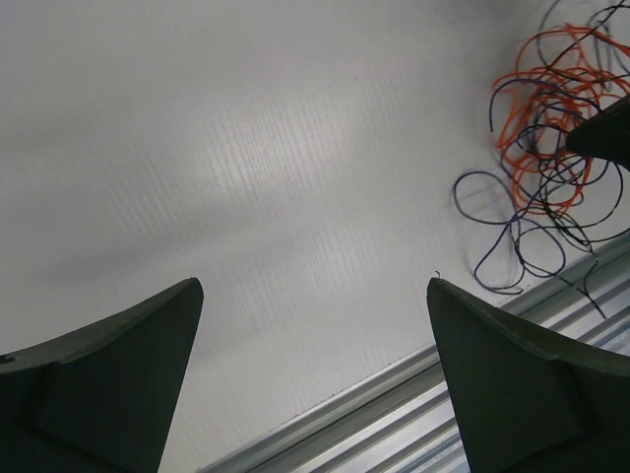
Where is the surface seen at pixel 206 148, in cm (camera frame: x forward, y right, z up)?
(23.2, -5.7, 5.8)

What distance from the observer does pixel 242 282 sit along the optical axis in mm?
254

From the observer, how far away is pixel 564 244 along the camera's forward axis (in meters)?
0.339

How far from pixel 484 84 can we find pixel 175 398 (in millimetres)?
291

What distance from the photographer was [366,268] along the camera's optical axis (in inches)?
11.02

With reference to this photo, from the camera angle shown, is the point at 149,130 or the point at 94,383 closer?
the point at 94,383

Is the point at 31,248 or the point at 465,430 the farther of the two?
the point at 31,248

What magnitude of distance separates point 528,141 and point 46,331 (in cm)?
36.4

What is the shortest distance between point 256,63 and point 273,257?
12.0 cm

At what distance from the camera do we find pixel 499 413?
90mm

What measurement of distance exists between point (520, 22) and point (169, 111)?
0.263 metres

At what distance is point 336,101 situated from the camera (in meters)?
0.251

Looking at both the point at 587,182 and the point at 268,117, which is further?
the point at 587,182

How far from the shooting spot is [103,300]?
23.0 cm

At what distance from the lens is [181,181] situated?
23.1 cm

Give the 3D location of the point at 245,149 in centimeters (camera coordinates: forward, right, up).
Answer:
(23.9, -3.5, 5.9)

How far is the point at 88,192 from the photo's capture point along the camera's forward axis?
21.7 centimetres
